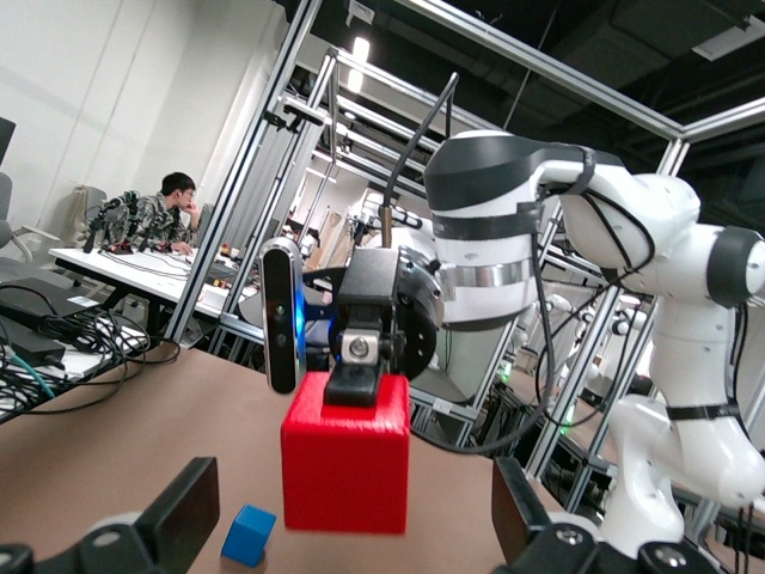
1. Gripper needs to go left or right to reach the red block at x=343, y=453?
Left.
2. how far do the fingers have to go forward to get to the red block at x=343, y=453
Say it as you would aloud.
Sixty-five millimetres.
